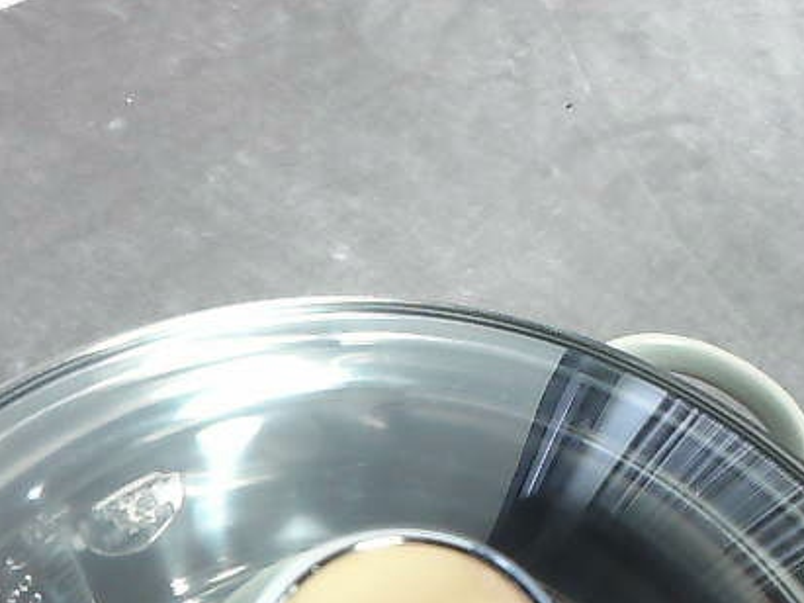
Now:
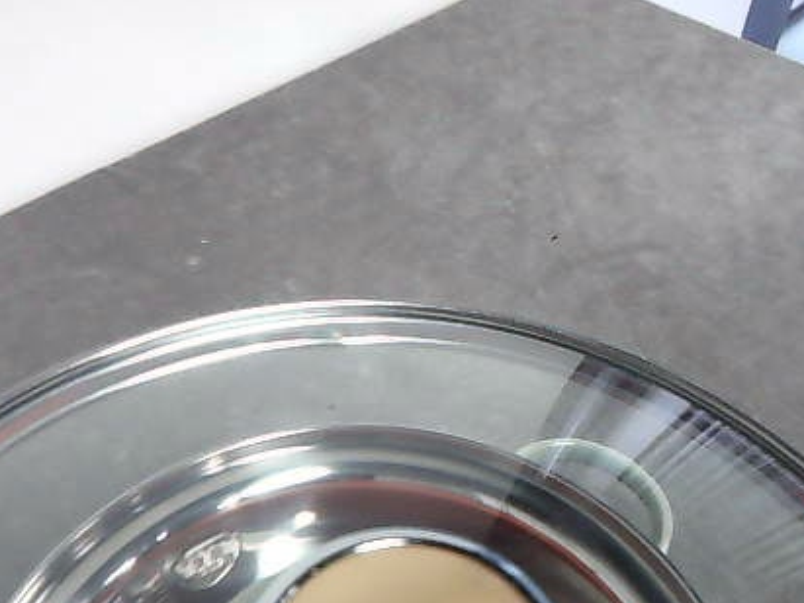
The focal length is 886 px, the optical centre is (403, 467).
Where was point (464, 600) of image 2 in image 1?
moved
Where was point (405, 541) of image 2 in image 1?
moved
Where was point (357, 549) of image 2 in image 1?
moved
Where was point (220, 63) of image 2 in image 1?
out of view
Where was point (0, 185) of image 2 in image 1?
out of view
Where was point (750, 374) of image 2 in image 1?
out of view
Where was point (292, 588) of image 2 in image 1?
moved
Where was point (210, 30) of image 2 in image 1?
out of view
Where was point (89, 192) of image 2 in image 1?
out of view
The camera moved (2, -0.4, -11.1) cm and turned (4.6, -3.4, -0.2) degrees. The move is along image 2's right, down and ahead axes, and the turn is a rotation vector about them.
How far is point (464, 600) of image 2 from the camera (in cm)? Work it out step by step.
In image 1: it moved, so can't triangulate
Depth by eye ≈ 11.5 cm
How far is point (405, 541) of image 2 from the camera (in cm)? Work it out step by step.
In image 1: it moved, so can't triangulate
Depth by eye ≈ 12.0 cm
